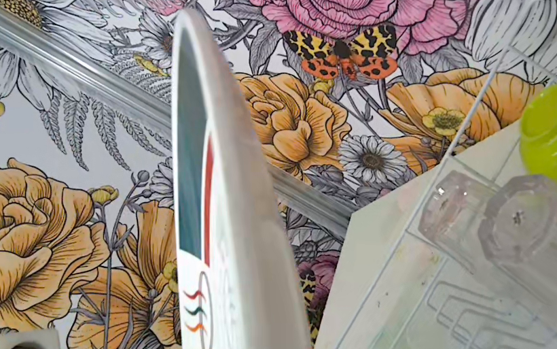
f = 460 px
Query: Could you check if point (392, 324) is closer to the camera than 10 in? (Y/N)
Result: N
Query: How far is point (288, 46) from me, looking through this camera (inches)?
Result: The camera is 24.7 in from point (288, 46).
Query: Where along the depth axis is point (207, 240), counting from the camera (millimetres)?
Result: Approximately 183 mm.
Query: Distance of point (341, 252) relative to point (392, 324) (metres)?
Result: roughly 0.268 m
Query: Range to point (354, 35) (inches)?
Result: Approximately 22.4 in.
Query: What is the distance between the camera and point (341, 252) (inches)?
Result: It's about 33.8 in away.
